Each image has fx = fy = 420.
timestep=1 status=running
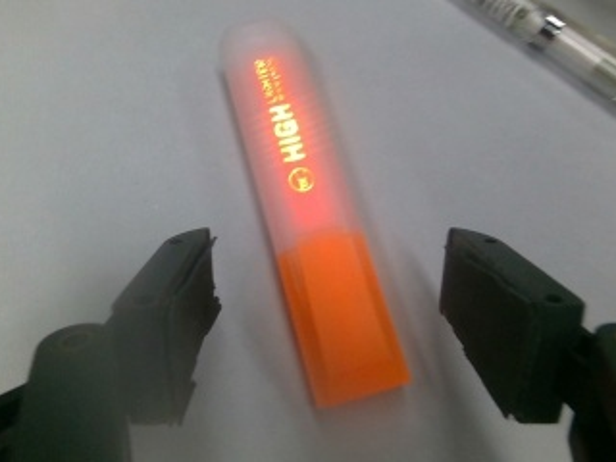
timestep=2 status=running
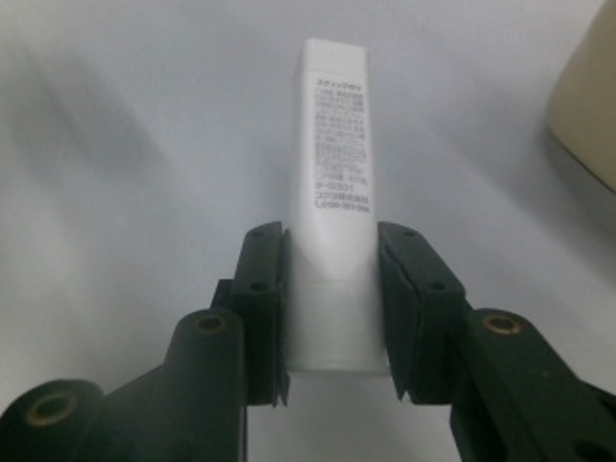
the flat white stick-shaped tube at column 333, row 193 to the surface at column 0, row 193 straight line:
17.8 centimetres
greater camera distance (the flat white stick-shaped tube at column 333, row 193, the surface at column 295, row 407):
the surface at column 295, row 407
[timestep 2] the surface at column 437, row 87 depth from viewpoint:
18.4 centimetres
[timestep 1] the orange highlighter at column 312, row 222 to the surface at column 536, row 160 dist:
7.6 centimetres
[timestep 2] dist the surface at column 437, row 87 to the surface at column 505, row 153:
4.1 centimetres
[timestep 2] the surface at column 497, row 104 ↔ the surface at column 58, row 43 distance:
22.3 centimetres
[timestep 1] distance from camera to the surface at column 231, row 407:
11.0 centimetres
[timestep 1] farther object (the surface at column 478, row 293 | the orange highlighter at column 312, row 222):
the orange highlighter at column 312, row 222
